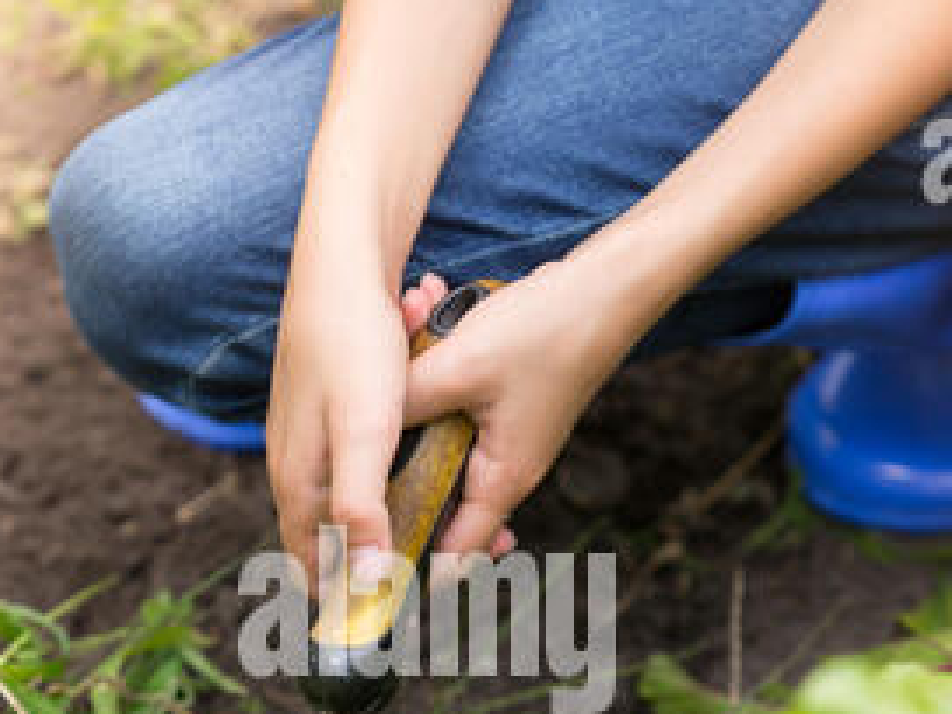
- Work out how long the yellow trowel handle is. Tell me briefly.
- About 0.138 meters, I think.
